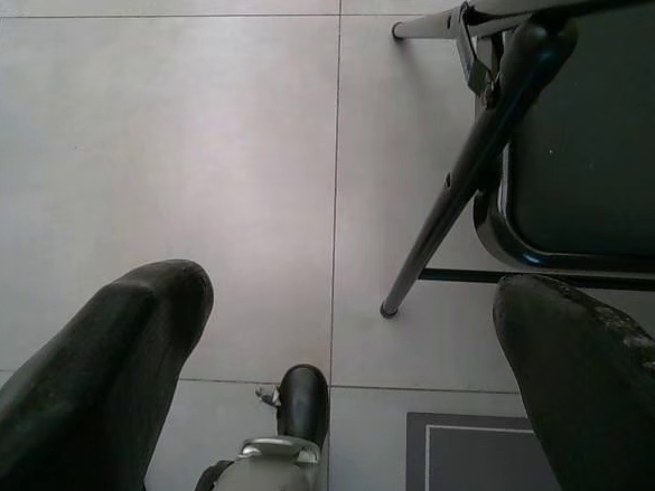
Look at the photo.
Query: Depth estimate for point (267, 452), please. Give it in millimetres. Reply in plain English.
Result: Its depth is about 338 mm.
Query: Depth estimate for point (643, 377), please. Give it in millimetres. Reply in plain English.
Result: Its depth is about 64 mm.
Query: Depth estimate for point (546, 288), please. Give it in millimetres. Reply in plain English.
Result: Its depth is about 89 mm.
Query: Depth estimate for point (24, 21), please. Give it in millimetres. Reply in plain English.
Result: Its depth is about 710 mm.
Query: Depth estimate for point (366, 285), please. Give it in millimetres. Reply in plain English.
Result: Its depth is about 650 mm.
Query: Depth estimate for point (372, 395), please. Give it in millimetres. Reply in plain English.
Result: Its depth is about 641 mm.
